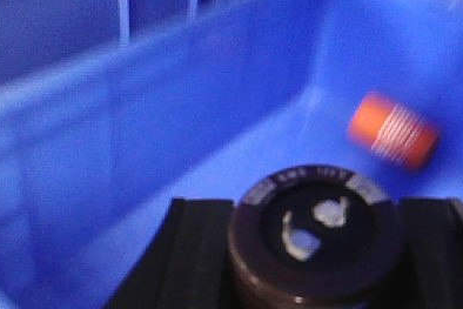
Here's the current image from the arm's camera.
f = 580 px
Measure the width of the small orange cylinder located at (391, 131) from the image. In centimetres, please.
5.3cm

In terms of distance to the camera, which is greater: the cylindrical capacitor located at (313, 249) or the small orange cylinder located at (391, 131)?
the small orange cylinder

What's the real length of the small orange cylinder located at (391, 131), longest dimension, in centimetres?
8.1cm

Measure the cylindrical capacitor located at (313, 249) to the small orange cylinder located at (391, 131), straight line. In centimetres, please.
44.6cm

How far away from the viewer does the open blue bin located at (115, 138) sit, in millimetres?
399mm

